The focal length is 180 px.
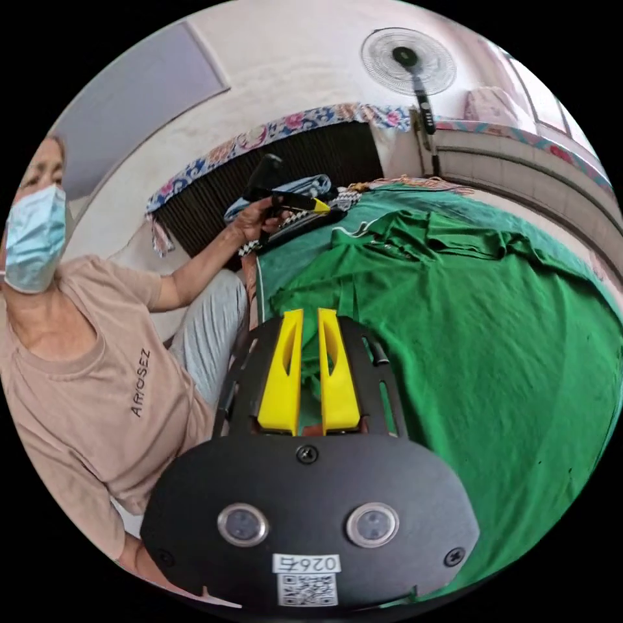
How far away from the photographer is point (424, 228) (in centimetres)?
49.5

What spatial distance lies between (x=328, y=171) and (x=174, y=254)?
1487 mm

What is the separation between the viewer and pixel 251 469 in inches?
1.59

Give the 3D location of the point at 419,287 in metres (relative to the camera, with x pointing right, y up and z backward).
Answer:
(0.238, 0.064, -0.351)

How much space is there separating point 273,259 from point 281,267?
105 millimetres

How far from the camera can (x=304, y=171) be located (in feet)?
3.64

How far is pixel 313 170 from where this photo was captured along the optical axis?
3.680 ft

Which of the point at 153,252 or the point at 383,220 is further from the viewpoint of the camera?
the point at 153,252

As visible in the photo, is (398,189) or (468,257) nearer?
(468,257)

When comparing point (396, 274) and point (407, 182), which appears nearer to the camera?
point (396, 274)

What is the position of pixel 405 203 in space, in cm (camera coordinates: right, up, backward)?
(48.1, 57.2, -74.3)

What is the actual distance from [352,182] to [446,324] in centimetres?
148.3

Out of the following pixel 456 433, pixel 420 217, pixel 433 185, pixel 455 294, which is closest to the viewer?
pixel 456 433

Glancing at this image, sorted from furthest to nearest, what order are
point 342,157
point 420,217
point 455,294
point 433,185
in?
1. point 342,157
2. point 433,185
3. point 420,217
4. point 455,294

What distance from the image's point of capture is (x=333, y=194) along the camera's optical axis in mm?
742

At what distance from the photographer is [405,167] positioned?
1.32m

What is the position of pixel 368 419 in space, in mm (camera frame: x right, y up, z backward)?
(22, -38, -60)

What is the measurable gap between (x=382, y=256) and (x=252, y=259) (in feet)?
2.04

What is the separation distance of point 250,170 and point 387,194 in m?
0.94

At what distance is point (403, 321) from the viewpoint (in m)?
0.32

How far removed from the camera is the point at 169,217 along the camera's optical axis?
1.01 meters

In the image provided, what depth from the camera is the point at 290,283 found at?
54.6 cm

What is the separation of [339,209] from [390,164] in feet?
3.87
